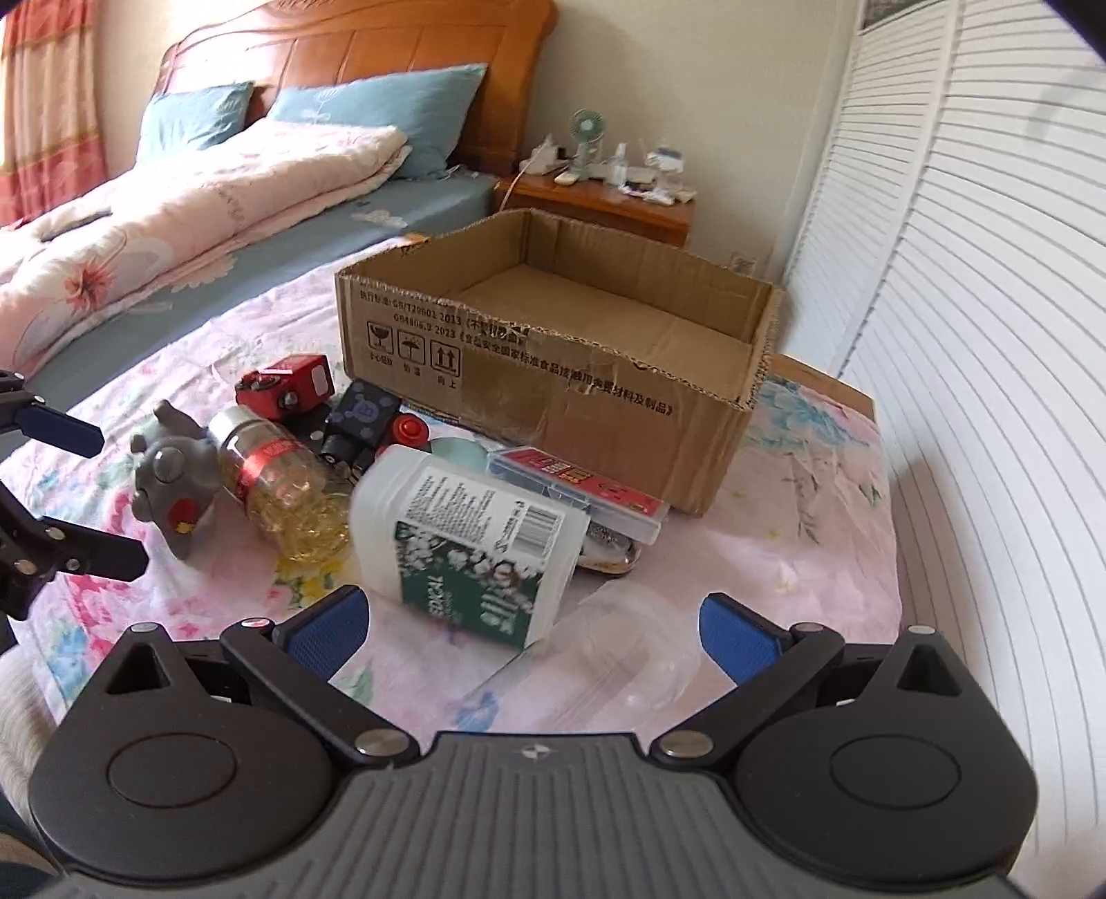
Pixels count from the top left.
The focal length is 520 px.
<question>A laser rangefinder at the camera fires one pulse that strikes both the white plastic bottle located at [471, 540] and the red toy train car. Does the reflection off the white plastic bottle located at [471, 540] come back later?
A: no B: yes</question>
<answer>A</answer>
<question>After a horizontal flip of the picture, would the white plastic bottle located at [471, 540] sit further to the right or left than the red toy train car?
A: left B: right</question>
<answer>A</answer>
<question>Sorting objects by depth in ascending order, with depth measured from the camera, which comes first, the white plastic bottle located at [471, 540] or the red toy train car?
A: the red toy train car B: the white plastic bottle</question>
<answer>B</answer>
<question>Suppose the red toy train car gets towed away from the white plastic bottle located at [471, 540]. Which side of the red toy train car is at the front, left or right?
A: left B: right</question>
<answer>A</answer>
